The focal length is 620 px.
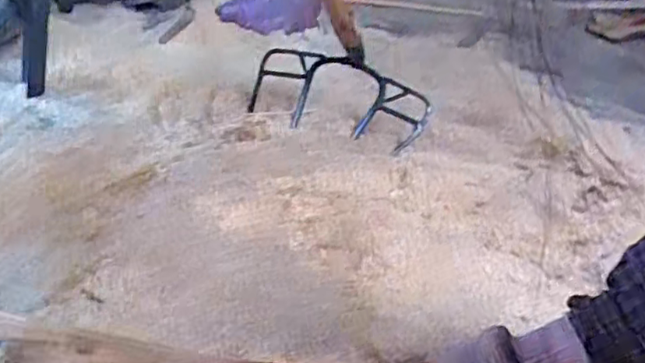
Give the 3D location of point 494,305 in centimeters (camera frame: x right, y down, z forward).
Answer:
(20.5, 14.8, 73.9)

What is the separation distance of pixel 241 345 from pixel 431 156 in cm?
54.9

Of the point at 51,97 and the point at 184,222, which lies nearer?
the point at 184,222

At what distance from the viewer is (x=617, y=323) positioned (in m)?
0.438

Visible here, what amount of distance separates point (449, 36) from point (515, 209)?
1118mm

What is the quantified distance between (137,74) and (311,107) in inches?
13.66

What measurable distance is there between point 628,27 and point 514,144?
3.818ft

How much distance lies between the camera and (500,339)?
1.575ft

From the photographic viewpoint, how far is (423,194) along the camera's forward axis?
36.05 inches

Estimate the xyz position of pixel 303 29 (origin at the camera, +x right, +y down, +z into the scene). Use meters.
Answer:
(-0.051, -0.407, 1.665)

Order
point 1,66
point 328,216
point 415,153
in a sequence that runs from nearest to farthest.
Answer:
point 328,216, point 415,153, point 1,66

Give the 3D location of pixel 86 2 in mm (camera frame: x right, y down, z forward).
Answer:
(-593, -449, 1557)

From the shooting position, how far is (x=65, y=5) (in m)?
1.531

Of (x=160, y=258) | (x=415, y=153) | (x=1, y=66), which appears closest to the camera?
(x=160, y=258)

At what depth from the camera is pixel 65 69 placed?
1.221m

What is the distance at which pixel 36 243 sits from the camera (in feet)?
2.497

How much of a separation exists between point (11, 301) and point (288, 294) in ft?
0.994

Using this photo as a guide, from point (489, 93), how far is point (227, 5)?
657 millimetres

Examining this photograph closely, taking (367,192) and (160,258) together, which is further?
(367,192)

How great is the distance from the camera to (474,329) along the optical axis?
69.7 centimetres

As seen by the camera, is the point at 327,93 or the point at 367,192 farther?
the point at 327,93

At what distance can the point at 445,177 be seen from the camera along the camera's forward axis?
99.0cm

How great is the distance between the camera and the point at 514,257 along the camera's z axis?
2.696 feet
